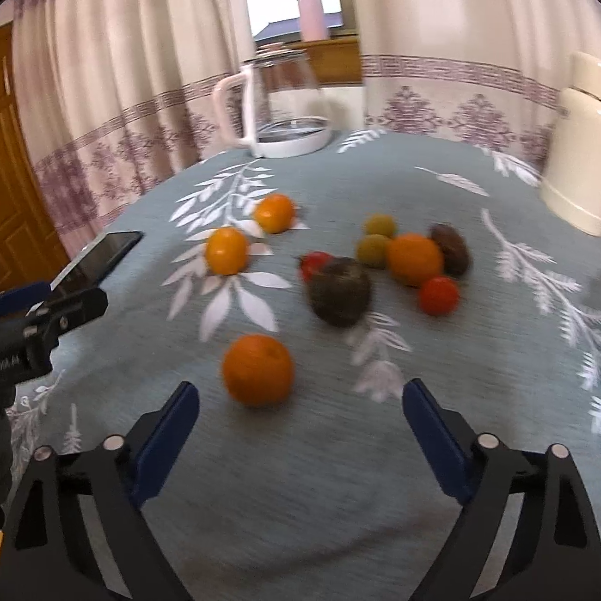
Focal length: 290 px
Prompt: Relative to the photo, should the dark oval fruit at (450, 250) be pushed down or up so it arrives at the lone round orange at (257, 369)?
A. down
B. up
Response: A.

Prompt: Assess: is the lone round orange at (257, 369) narrow enough for a finger spread of 6 cm?
A. No
B. Yes
Response: B.

Prompt: Vertically in the image, from the red tomato at (315, 263) to the lone round orange at (257, 369): up or down?
A. up
B. down
Response: B.

Prompt: To bring the red tomato at (315, 263) to the dark oval fruit at (450, 250), is the motion to the right or to the left in the image?
A. right
B. left
Response: A.

